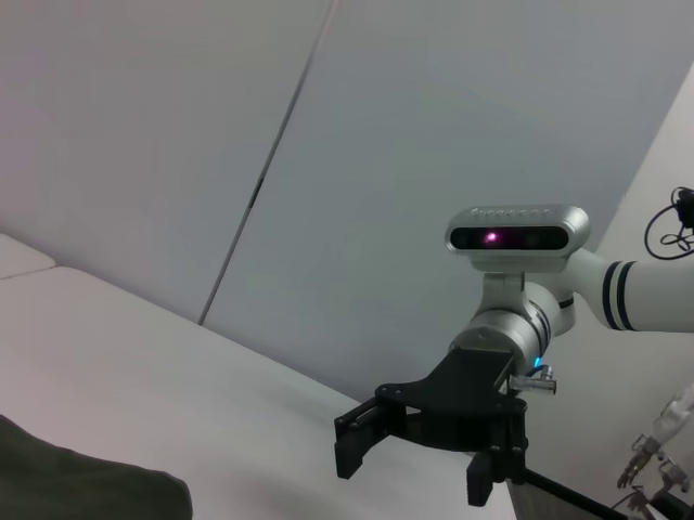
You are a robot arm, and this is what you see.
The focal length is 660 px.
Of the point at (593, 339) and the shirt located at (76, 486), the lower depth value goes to the shirt located at (76, 486).
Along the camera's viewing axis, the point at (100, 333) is 0.659 meters out.
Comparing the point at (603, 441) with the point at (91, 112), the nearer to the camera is the point at (91, 112).
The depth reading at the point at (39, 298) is 0.678 meters.
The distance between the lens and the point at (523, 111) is 0.746 meters.
